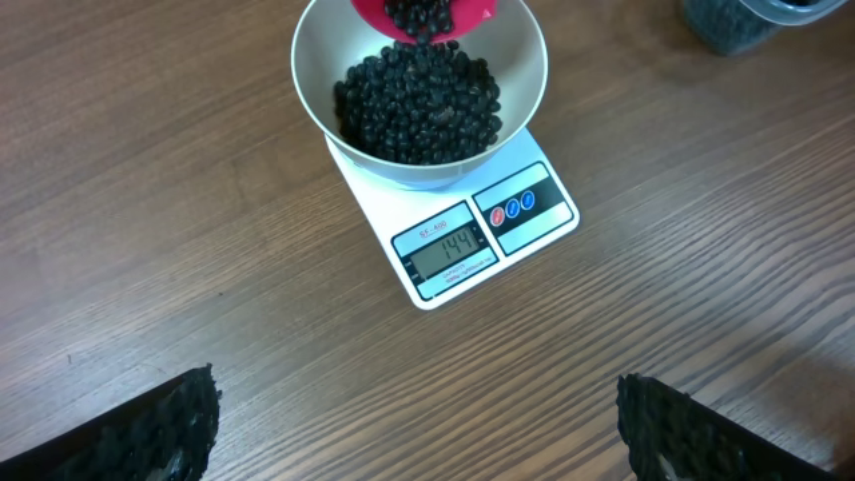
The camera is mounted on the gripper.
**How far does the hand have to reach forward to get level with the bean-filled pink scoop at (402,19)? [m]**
approximately 0.208 metres

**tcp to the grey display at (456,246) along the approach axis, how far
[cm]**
approximately 22.7 centimetres

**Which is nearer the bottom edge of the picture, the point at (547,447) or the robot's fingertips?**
the point at (547,447)

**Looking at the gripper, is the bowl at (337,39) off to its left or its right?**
left

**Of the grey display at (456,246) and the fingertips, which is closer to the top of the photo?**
the grey display at (456,246)

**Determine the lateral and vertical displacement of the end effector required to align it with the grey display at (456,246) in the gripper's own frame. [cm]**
2.0 centimetres right, 7.8 centimetres down

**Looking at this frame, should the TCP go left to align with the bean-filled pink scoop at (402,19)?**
yes

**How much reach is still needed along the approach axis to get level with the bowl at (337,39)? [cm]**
approximately 27.9 centimetres

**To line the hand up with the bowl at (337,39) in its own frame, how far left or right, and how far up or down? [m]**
0.068 metres left, 0.066 metres up

